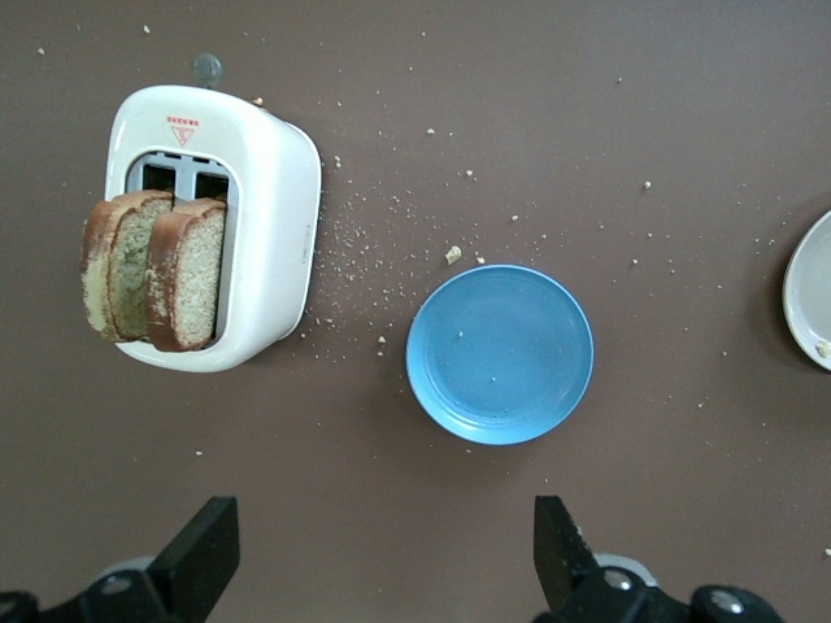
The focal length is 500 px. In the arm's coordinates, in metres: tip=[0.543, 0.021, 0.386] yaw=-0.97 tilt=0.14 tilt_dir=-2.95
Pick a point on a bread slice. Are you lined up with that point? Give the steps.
Bread slice: pixel (186, 239)
Going straight down, the gripper lands at: (429, 302)
Offset right in the image ≈ -0.152 m
Offset up in the image ≈ 0.077 m
Image right, in the arm's axes = (cos(yaw), sin(yaw)) = (cos(-0.97), sin(-0.97)) = (0.565, -0.825)
Image up, in the arm's axes = (-sin(yaw), cos(yaw)) = (0.825, 0.565)
Move = offset right × image right + offset up × image up = -0.152 × (0.565, -0.825) + 0.077 × (0.825, 0.565) = (-0.022, 0.169) m
Target = tip + move = (0.543, 0.021) + (-0.022, 0.169) = (0.521, 0.190) m
Length of the move = √((-0.022)² + 0.169²) = 0.170 m
Lined up (within 0.02 m)? 0.170 ≥ 0.02, so no
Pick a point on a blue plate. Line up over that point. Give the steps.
Blue plate: pixel (500, 349)
Going straight down, the gripper lands at: (429, 302)
Offset right in the image ≈ 0.077 m
Offset up in the image ≈ -0.058 m
Image right, in the arm's axes = (cos(yaw), sin(yaw)) = (cos(-0.97), sin(-0.97)) = (0.565, -0.825)
Image up, in the arm's axes = (-sin(yaw), cos(yaw)) = (0.825, 0.565)
Move = offset right × image right + offset up × image up = 0.077 × (0.565, -0.825) + (-0.058) × (0.825, 0.565) = (-0.004, -0.096) m
Target = tip + move = (0.543, 0.021) + (-0.004, -0.096) = (0.539, -0.075) m
Length of the move = √((-0.004)² + (-0.096)²) = 0.096 m
Lined up to begin with (within 0.02 m)? 0.096 ≥ 0.02, so no
